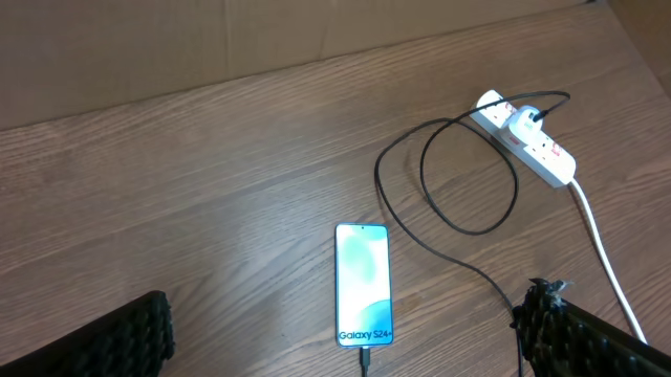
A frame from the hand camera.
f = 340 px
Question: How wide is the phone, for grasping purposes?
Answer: 0.076 m

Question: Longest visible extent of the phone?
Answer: 0.157 m

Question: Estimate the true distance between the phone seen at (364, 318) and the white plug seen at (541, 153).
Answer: 0.408 m

